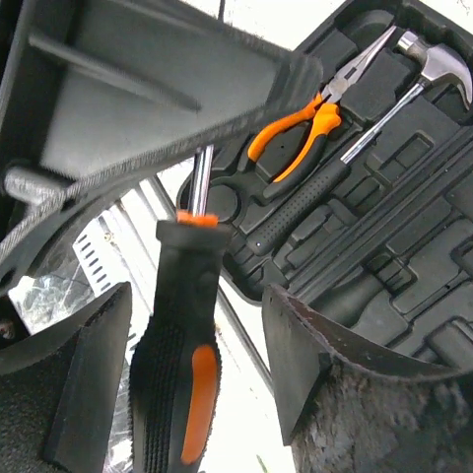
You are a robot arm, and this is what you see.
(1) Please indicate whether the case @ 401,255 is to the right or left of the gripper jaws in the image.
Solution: right
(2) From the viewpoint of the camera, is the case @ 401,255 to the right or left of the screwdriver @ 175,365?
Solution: right
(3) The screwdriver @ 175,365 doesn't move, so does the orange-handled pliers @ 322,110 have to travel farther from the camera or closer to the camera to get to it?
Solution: closer
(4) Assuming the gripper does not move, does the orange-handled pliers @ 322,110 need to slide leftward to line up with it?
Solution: yes
